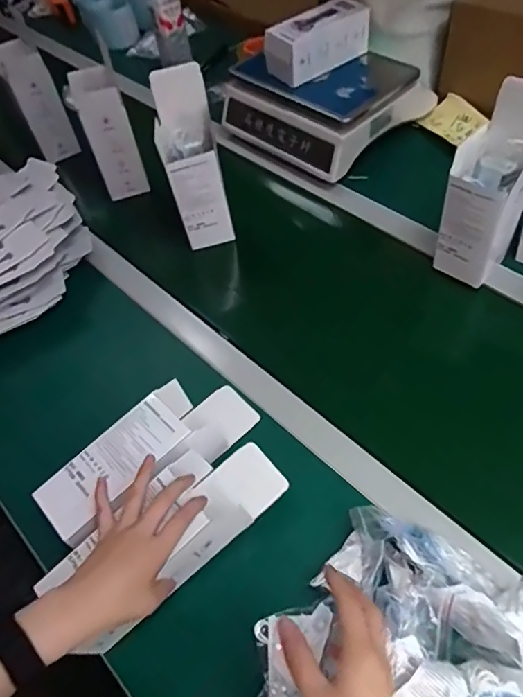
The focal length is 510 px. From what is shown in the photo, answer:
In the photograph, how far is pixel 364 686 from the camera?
0.316 meters

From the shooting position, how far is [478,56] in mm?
862

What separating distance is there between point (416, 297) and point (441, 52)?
0.462 meters

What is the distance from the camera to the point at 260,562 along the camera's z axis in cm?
54.8

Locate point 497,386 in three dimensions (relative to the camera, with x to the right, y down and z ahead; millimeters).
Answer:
(353, 57, 765)

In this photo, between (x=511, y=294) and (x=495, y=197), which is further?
(x=511, y=294)

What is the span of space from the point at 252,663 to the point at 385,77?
0.845 meters

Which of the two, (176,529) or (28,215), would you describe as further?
(28,215)

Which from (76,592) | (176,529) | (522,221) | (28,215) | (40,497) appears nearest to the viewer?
(76,592)

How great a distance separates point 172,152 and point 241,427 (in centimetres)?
39.0

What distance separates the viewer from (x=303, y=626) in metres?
0.491

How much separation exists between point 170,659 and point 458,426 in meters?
0.518

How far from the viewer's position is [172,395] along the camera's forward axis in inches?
24.07

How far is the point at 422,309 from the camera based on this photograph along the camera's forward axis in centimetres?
77.2

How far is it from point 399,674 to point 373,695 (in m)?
0.114

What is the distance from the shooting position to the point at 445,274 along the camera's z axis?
2.462 feet

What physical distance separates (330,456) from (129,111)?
733 millimetres

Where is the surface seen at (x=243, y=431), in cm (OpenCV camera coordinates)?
(-2.2, 10.1, 62.0)

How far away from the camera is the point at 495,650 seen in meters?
0.455

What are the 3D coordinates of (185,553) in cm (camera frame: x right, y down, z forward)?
(-7.2, 19.5, 48.6)

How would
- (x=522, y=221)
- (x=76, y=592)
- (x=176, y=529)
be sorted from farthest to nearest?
(x=522, y=221)
(x=176, y=529)
(x=76, y=592)

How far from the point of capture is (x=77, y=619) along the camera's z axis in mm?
409
